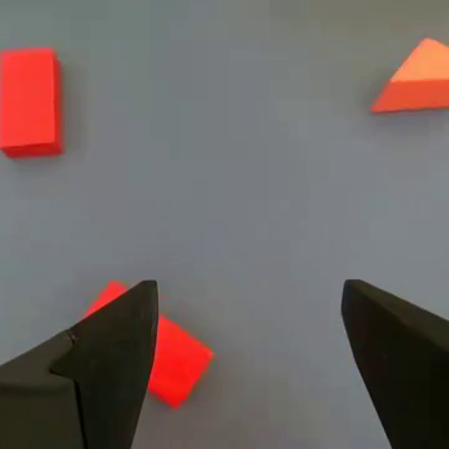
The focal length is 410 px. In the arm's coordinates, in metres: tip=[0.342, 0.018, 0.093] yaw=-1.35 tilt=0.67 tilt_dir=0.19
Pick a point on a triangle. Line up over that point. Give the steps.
Triangle: pixel (430, 75)
Spot straight below the gripper: (226, 324)
Offset right in the picture ≈ 0.110 m
Offset up in the picture ≈ 0.129 m
Picture right, in the arm's axes = (cos(yaw), sin(yaw)) = (cos(-1.35), sin(-1.35)) = (0.219, -0.976)
Picture up, in the arm's axes = (-sin(yaw), cos(yaw)) = (0.976, 0.219)
Move = offset right · picture right + offset up · picture up = 0.110 · (0.219, -0.976) + 0.129 · (0.976, 0.219) = (0.150, -0.079) m
New position = tip + move = (0.342, 0.018) + (0.150, -0.079) = (0.492, -0.061) m
Length of the move = √(0.150² + (-0.079)²) = 0.170 m
Lined up already (within 0.02 m)? 0.170 ≥ 0.02, so no
